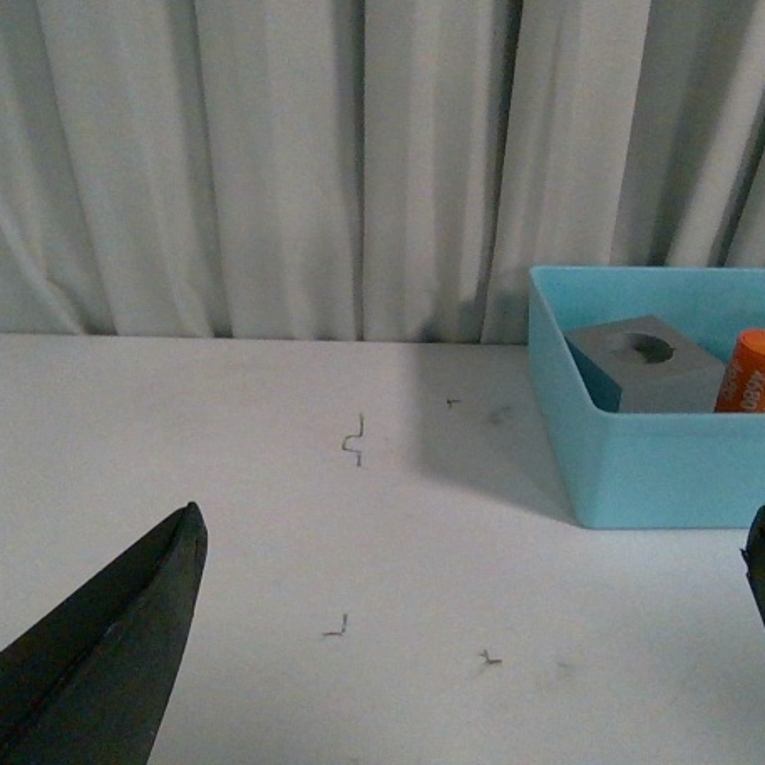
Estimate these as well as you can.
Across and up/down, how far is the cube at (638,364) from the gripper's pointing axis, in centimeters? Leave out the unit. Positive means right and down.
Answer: [16.7, 17.1]
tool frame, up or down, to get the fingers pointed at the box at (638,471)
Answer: down
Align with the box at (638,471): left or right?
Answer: right
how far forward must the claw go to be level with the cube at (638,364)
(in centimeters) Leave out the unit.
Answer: 35.2
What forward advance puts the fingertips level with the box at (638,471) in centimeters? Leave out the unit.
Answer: 26.5
